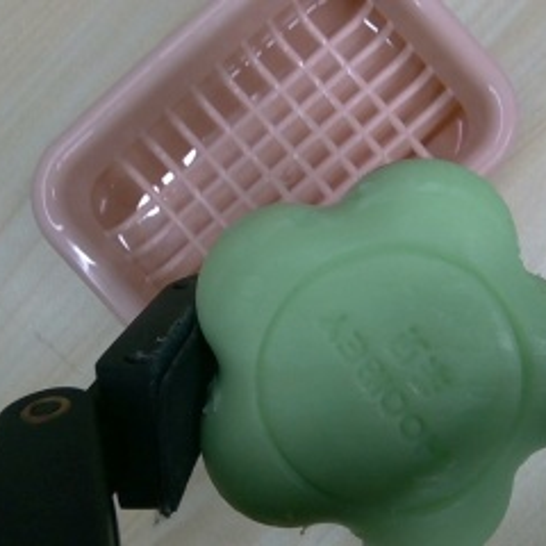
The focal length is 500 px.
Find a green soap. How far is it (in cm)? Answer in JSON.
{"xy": [406, 353], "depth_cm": 6.9}
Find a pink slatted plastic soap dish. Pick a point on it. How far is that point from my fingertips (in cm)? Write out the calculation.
Where the fingertips would meet: at (383, 306), depth ≈ 11.4 cm
Pink slatted plastic soap dish: at (296, 92), depth ≈ 15.8 cm
Ahead = object depth - fingertip depth = 15.8 - 11.4 = 4.4 cm
Right of the fingertips ≈ -2.4 cm
Down from the fingertips ≈ -6.6 cm
Total distance = √(ahead² + right² + down²) = √(4.4² + (-2.4)² + (-6.6)²) = 8.3 cm
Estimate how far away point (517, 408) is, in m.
0.071
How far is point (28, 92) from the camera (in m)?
0.161
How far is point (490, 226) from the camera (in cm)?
7.4
